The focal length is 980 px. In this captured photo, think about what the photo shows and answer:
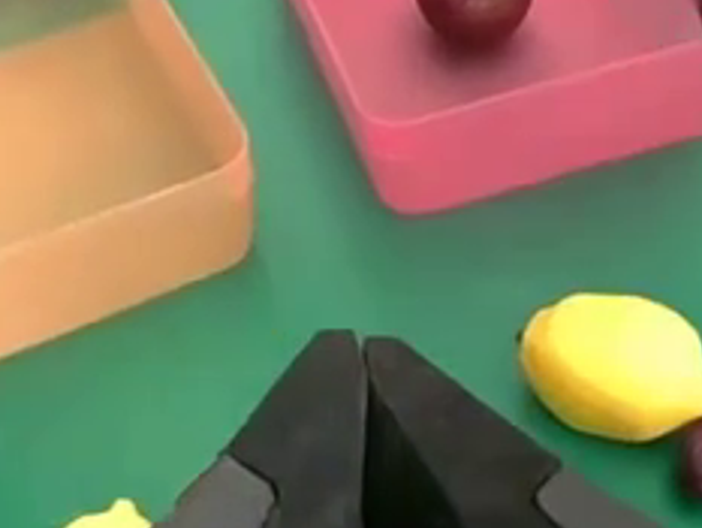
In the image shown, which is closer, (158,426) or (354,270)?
(158,426)

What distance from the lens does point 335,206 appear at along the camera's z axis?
47.4 centimetres

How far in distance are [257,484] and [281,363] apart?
0.35m

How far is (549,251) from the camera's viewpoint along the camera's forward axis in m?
0.44

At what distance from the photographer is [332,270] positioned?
1.471ft

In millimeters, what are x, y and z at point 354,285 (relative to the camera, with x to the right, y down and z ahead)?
(0, 9, 442)

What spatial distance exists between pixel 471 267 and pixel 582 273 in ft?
0.16

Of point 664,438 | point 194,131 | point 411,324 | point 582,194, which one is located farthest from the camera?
point 194,131

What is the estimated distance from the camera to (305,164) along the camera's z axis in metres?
0.49

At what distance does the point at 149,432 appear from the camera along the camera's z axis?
1.314ft

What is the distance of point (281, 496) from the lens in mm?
69

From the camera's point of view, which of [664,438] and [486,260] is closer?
[664,438]

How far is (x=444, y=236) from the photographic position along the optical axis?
1.494 feet

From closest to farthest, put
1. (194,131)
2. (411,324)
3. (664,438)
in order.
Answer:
1. (664,438)
2. (411,324)
3. (194,131)

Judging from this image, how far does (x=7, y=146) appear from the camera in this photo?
0.53m

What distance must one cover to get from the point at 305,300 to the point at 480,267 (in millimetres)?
79

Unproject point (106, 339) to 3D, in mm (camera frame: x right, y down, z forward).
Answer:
(-110, 33, 434)

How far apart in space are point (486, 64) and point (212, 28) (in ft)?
0.55

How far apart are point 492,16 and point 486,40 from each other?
1.7 cm

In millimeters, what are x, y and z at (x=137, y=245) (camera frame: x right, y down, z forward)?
(-91, -8, 410)

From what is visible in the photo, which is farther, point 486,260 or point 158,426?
point 486,260

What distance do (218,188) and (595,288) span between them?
166mm

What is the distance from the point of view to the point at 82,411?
0.41m
